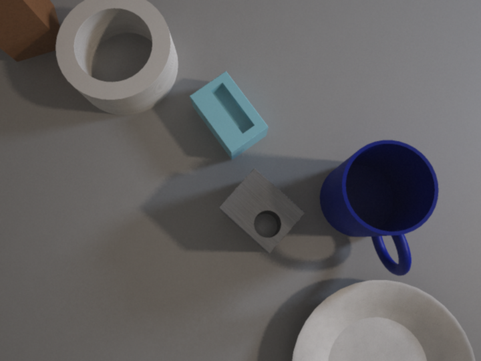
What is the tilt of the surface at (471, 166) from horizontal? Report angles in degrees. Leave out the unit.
0
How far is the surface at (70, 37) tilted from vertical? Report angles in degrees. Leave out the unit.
90
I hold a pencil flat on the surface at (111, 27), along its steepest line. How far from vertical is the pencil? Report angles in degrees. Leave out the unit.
0
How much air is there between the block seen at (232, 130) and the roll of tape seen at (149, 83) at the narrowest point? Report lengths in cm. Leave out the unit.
3
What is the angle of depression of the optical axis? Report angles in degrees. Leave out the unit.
81
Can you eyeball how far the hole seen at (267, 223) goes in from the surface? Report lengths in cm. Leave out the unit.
4
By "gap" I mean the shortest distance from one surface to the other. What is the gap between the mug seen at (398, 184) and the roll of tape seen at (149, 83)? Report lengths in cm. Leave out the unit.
19
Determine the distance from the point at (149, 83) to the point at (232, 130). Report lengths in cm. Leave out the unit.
9
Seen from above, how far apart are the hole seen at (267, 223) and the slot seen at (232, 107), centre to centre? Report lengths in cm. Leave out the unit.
12
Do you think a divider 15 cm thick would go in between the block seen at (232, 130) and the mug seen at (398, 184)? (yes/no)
no
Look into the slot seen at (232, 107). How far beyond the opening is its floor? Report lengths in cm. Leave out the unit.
1
